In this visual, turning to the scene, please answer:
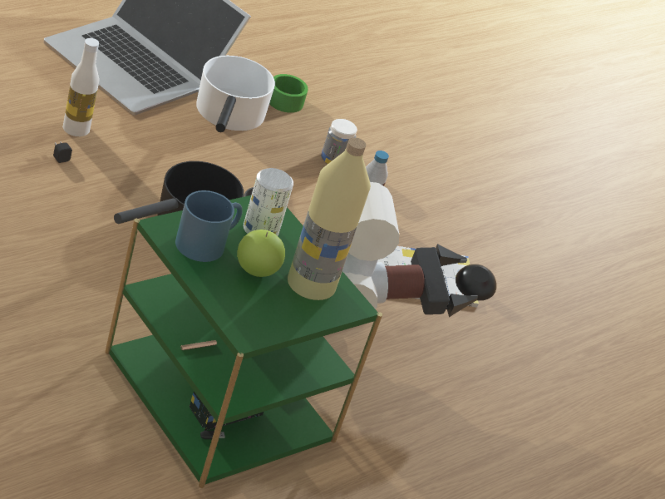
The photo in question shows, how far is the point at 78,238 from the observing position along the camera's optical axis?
10.318ft

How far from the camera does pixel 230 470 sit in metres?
2.75

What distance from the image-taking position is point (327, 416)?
9.628ft

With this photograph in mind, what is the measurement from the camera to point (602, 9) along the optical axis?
14.743 ft

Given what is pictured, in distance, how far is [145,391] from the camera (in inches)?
111.94

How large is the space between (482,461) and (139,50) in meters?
1.38

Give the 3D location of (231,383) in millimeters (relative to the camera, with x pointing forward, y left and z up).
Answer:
(2556, 168, -223)

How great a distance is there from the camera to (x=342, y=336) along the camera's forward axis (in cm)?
312.0

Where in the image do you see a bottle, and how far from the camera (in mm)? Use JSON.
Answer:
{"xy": [331, 224], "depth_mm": 2566}

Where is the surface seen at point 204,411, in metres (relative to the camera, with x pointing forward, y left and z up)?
(2.790, 0.232, -0.293)

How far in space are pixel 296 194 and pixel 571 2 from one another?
56.02 inches

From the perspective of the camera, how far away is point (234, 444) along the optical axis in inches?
110.18

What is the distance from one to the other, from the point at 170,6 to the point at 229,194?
2.123 ft

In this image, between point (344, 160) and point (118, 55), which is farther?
point (118, 55)

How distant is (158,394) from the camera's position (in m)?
2.85

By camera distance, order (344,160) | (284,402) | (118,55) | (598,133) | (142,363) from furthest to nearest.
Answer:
(598,133), (118,55), (142,363), (284,402), (344,160)

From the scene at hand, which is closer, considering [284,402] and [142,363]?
[284,402]

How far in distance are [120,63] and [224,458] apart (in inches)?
48.53
